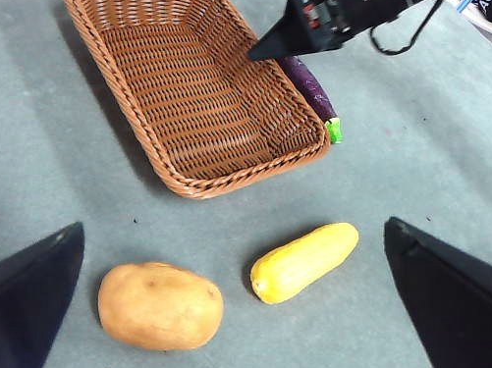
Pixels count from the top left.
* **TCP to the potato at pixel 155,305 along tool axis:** 13 cm
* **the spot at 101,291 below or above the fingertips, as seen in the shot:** below
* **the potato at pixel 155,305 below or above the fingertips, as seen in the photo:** below
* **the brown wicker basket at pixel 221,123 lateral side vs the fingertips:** left
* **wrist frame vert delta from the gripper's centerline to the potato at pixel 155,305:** 14 cm down
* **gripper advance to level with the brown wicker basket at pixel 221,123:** 37 cm
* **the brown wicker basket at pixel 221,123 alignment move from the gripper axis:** 2 cm left / 8 cm down
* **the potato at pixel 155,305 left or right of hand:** left
